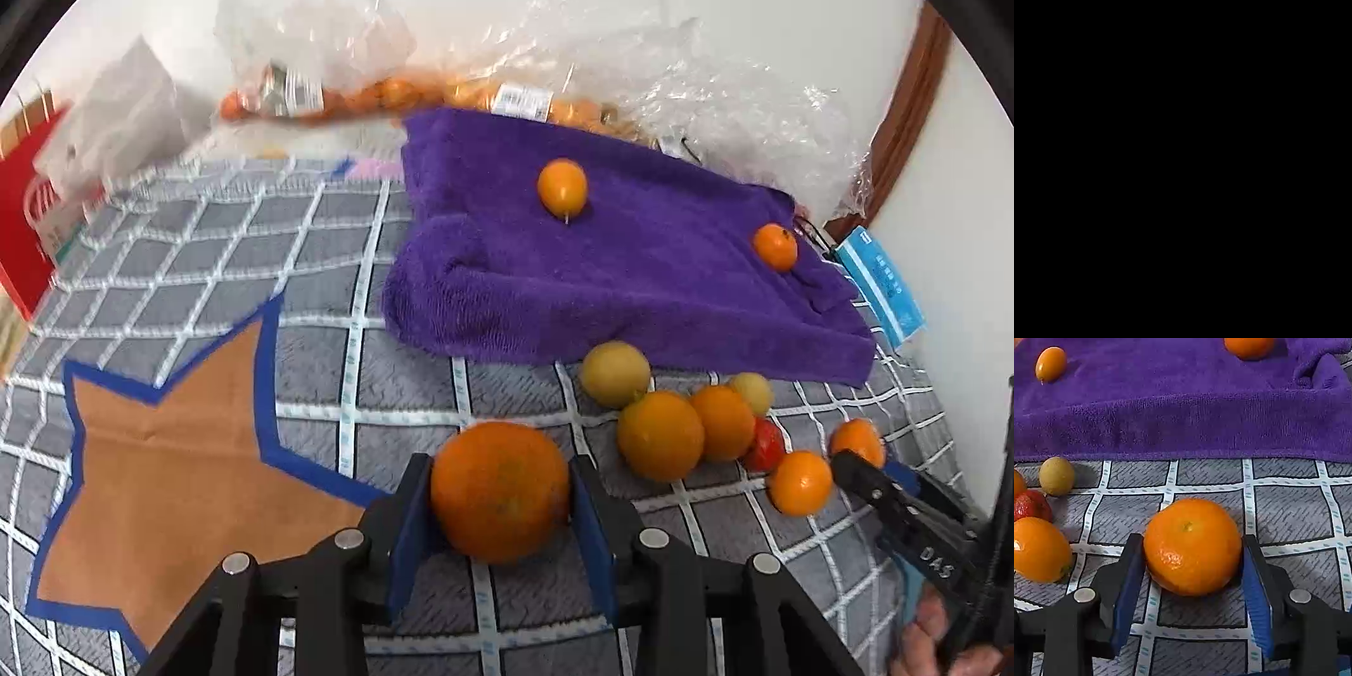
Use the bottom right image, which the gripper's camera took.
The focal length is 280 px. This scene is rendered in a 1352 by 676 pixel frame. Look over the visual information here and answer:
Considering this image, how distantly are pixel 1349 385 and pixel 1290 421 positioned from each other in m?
0.043

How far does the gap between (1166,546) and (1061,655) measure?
0.058m

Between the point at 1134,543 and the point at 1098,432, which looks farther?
the point at 1098,432

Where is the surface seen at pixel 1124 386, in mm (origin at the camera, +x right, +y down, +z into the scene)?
(-49, -98, 214)

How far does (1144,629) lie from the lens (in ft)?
0.364

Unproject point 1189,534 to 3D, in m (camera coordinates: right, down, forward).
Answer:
(0.002, 0.010, 0.106)

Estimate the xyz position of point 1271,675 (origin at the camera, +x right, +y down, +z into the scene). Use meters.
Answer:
(0.032, 0.066, 0.091)

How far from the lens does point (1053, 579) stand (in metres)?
0.124

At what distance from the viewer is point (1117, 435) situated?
0.157 m

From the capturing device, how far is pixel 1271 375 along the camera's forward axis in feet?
0.612

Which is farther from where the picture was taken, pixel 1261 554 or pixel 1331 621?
pixel 1261 554

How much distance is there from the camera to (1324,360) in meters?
0.148

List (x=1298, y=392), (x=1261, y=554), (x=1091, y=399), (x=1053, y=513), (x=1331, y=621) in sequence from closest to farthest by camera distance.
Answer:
(x=1331, y=621), (x=1261, y=554), (x=1298, y=392), (x=1053, y=513), (x=1091, y=399)

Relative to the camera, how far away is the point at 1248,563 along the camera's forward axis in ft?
0.336

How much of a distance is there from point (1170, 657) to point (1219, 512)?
63 millimetres

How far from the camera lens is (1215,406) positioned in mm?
138

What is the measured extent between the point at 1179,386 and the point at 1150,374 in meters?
0.036

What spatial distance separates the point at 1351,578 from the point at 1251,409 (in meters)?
0.096

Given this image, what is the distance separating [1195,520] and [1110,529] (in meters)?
0.055

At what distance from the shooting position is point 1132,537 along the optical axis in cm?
11.6

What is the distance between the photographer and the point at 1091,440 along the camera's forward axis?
0.530 feet

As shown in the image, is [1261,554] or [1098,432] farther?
[1098,432]

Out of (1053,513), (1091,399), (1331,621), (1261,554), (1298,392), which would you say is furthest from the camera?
(1091,399)
